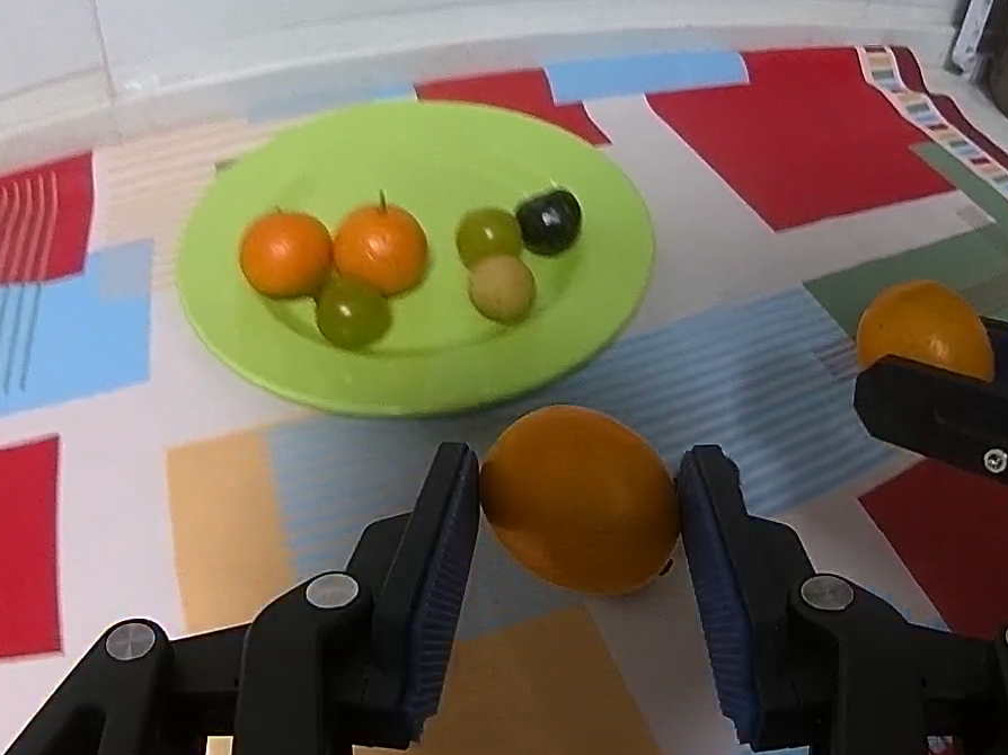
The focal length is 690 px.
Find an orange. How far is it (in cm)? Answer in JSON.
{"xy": [576, 496], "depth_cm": 11.1}
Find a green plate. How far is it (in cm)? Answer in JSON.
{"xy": [445, 160], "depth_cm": 36.3}
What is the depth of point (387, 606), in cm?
7.8
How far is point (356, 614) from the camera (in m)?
0.075
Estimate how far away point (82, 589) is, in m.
0.175
